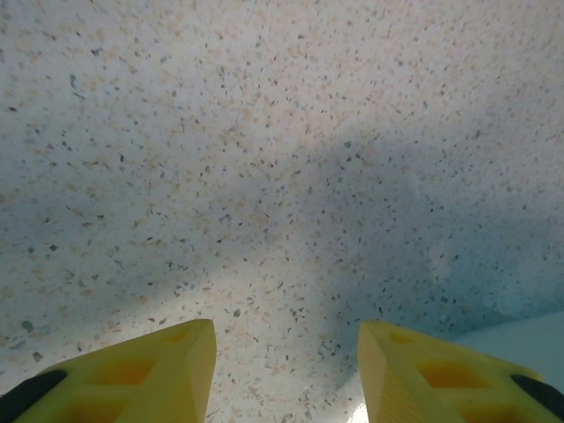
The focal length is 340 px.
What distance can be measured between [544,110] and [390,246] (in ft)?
0.645

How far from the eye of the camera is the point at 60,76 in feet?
0.490

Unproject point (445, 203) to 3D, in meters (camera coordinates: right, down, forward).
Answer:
(0.102, -0.005, 0.214)

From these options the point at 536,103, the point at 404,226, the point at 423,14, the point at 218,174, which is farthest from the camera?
the point at 536,103

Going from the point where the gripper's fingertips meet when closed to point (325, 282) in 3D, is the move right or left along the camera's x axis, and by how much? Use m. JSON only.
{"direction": "right", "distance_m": 0.021}

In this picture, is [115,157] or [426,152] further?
[426,152]

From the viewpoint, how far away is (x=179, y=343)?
7.6 centimetres

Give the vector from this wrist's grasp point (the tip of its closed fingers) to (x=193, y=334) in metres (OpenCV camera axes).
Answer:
(-0.022, -0.006, -0.014)

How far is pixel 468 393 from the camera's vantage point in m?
0.058

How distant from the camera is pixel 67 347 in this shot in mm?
130

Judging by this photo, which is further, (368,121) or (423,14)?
(423,14)

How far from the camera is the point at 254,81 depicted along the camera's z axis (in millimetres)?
183

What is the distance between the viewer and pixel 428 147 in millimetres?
218

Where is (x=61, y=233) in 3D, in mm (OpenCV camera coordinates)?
(-89, 9, 137)

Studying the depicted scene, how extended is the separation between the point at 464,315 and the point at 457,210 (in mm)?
64

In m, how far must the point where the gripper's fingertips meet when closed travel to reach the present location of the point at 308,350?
0.078

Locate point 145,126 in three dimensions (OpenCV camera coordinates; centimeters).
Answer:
(-6.3, -3.9, 15.8)

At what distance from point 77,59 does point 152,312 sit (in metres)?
0.118

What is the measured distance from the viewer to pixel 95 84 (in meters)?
0.154

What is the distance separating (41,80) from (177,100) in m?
0.056

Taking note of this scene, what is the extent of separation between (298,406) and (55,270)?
11.9 centimetres

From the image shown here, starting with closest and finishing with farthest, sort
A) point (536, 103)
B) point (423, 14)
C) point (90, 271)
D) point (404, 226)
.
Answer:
point (90, 271) → point (404, 226) → point (423, 14) → point (536, 103)

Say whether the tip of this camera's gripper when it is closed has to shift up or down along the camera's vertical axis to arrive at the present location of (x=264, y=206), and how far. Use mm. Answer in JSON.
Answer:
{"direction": "up", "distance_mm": 36}

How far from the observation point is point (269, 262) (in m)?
0.165

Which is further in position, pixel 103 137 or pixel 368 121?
pixel 368 121

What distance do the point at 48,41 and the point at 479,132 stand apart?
25.9cm

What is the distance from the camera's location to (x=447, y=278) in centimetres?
20.1
